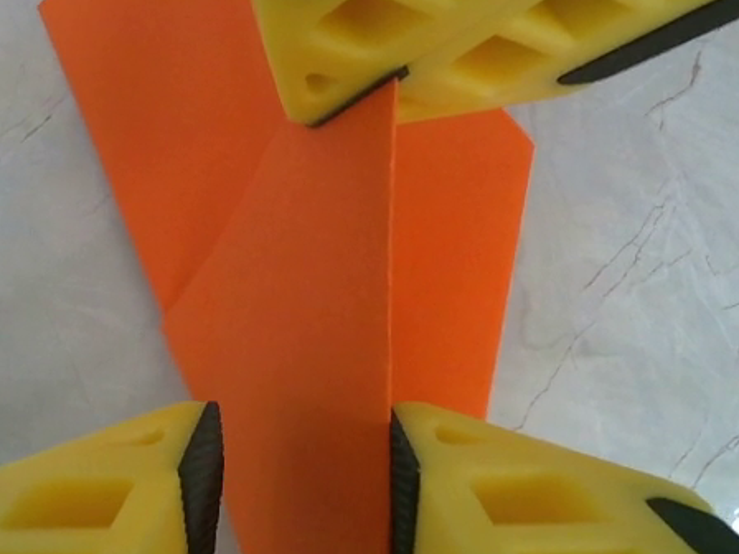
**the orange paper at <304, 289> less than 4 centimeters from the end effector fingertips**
Yes.

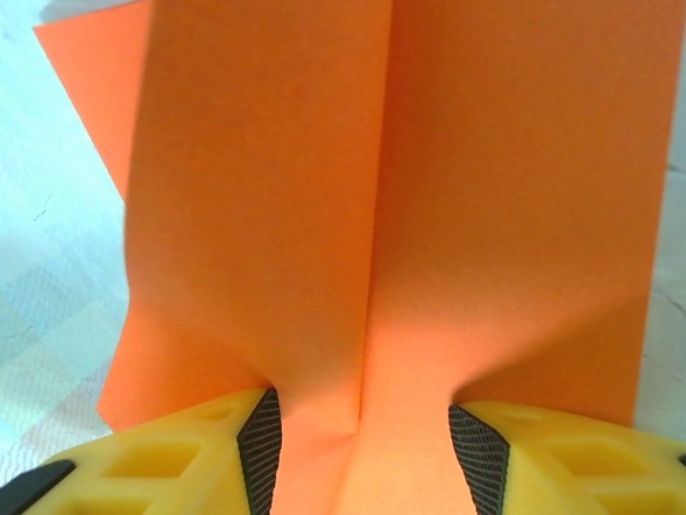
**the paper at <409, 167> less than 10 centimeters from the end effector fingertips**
Yes.

